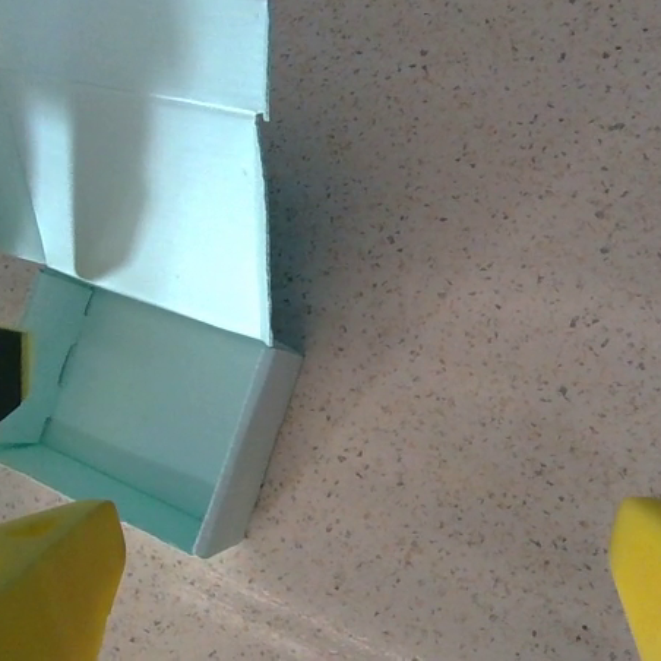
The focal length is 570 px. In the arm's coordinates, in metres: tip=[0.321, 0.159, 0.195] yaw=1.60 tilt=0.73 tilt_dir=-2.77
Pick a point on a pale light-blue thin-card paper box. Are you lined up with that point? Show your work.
Pale light-blue thin-card paper box: at (101, 163)
Spot straight below the gripper: (478, 472)
Offset right in the picture ≈ -0.152 m
Offset up in the picture ≈ 0.137 m
Picture right, in the arm's axes = (cos(yaw), sin(yaw)) = (cos(1.60), sin(1.60)) = (-0.029, 1.000)
Picture up, in the arm's axes = (-sin(yaw), cos(yaw)) = (-1.000, -0.029)
Move = offset right · picture right + offset up · picture up = -0.152 · (-0.029, 1.000) + 0.137 · (-1.000, -0.029) = (-0.133, -0.156) m
New position = tip + move = (0.321, 0.159) + (-0.133, -0.156) = (0.188, 0.003) m
Distance to move = √((-0.133)² + (-0.156)²) = 0.205 m
Lined up (within 0.02 m)? 0.205 ≥ 0.02, so no
